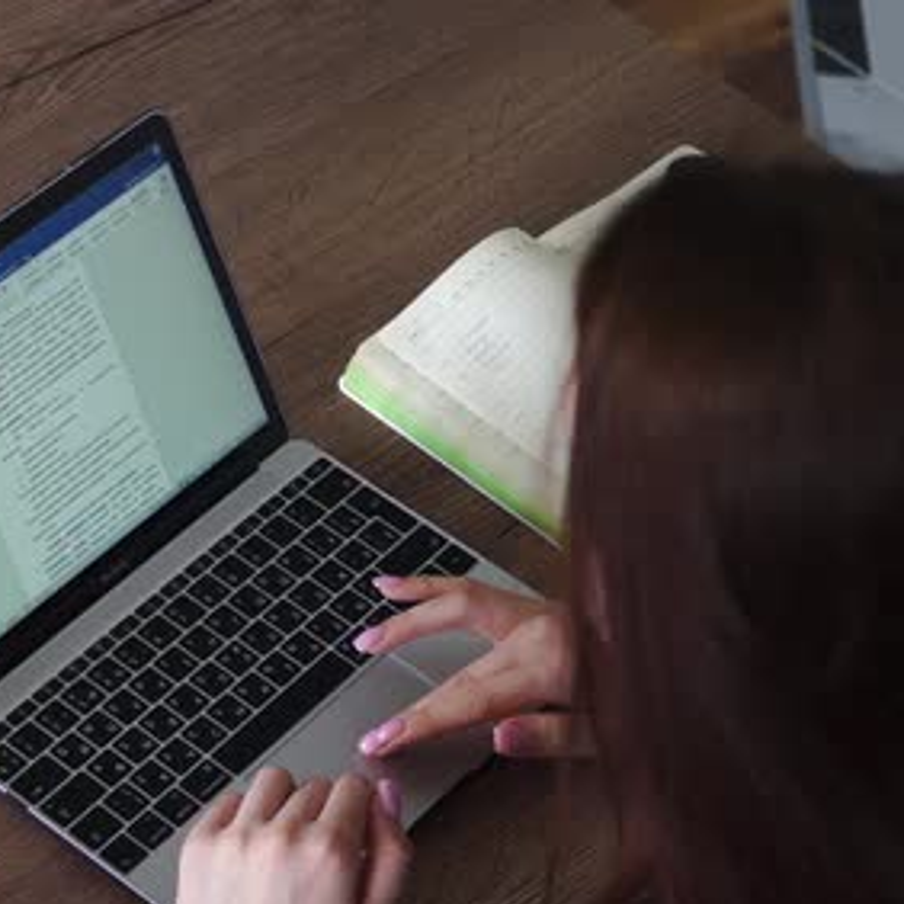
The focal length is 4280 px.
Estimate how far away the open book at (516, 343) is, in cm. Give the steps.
Opposite edges: (685, 144), (540, 535)
Physical size ≈ 22.0 cm
Size in the image = √((685 - 540)² + (535 - 144)²) = 417 px
Distance from the camera = focal length × physical size / size in the image = 4280 × 22.0 / 417 = 225.8 cm
